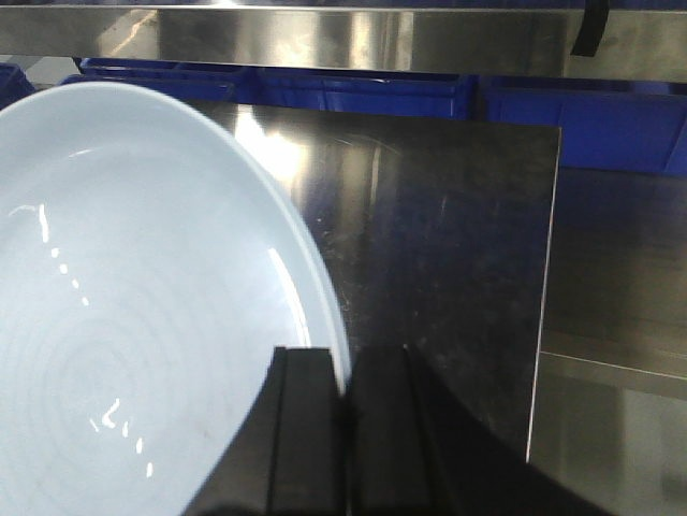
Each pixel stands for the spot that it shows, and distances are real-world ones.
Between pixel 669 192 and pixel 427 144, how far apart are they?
2.174ft

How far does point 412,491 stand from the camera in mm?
75

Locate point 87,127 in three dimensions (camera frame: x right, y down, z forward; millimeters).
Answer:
(-77, -34, 162)

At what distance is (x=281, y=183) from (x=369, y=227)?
10.4cm

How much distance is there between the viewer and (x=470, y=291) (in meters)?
0.353

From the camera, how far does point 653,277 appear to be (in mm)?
806

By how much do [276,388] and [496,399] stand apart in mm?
235

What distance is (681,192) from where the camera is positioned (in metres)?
0.915

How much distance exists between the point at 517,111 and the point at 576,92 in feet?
0.321

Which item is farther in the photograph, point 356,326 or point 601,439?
point 601,439

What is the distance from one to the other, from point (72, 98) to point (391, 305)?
0.808 feet

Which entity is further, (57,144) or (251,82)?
(251,82)

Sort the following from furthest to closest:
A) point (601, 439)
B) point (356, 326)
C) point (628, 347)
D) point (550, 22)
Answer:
point (601, 439), point (628, 347), point (550, 22), point (356, 326)

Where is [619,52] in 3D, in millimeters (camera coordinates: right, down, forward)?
(209, -142, 404)

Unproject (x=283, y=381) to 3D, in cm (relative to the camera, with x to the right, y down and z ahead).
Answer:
(-1.1, 2.6, 9.8)

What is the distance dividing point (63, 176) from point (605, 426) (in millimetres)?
1112

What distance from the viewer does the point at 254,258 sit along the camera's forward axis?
0.149 metres

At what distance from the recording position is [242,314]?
150 mm

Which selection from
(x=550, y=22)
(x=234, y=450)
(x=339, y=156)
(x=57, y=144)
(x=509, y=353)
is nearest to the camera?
(x=234, y=450)

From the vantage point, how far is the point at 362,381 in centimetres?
10.0

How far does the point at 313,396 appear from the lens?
9.4 centimetres

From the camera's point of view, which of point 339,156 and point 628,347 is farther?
point 628,347

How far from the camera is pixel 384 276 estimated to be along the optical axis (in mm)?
375
